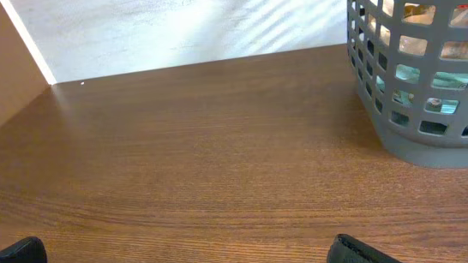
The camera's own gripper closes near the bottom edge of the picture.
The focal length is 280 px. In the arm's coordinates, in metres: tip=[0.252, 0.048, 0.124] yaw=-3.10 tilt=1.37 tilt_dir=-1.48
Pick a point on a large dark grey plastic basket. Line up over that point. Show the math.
Large dark grey plastic basket: at (423, 134)
Going straight down, the gripper lands: below the image
Gap right in the image ≈ 0.183 m
Gap up in the image ≈ 0.144 m
Image right, in the arm's axes = (cos(yaw), sin(yaw)) = (cos(-3.10), sin(-3.10)) = (-0.999, -0.042)
Image up, in the arm's axes = (-sin(yaw), cos(yaw)) = (0.042, -0.999)
Move = gap right × image right + gap up × image up = 0.183 × (-0.999, -0.042) + 0.144 × (0.042, -0.999) = (-0.177, -0.152) m
Goal = tip + move = (0.252, 0.048) + (-0.177, -0.152) = (0.075, -0.104) m
Distance to move = √((-0.177)² + (-0.152)²) = 0.233 m
Lined up before the move (within 0.02 m)? 0.233 ≥ 0.02, so no
